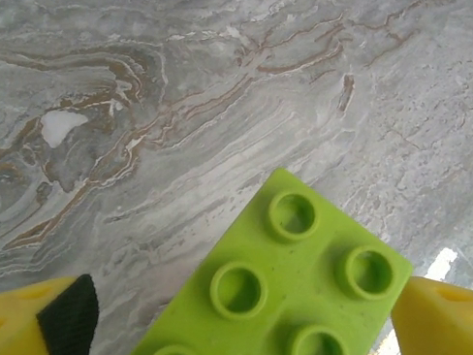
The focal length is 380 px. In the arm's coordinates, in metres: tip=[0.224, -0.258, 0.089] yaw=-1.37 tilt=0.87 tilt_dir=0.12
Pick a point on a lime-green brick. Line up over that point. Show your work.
Lime-green brick: pixel (286, 305)
Where the gripper would land: (241, 297)
Gap right in the image ≈ 0.005 m
Gap up in the image ≈ -0.003 m
Image right, in the arm's axes = (cos(yaw), sin(yaw)) = (cos(-1.37), sin(-1.37)) = (0.199, -0.980)
Image up, in the arm's axes = (-sin(yaw), cos(yaw)) = (0.980, 0.199)
Move = gap right × image right + gap up × image up = 0.005 × (0.199, -0.980) + (-0.003) × (0.980, 0.199) = (-0.002, -0.005) m
Goal = tip + move = (0.224, -0.258) + (-0.002, -0.005) = (0.222, -0.263) m
Length of the move = √((-0.002)² + (-0.005)²) = 0.005 m
Lined up before the move (within 0.02 m)? 0.005 < 0.02, so yes
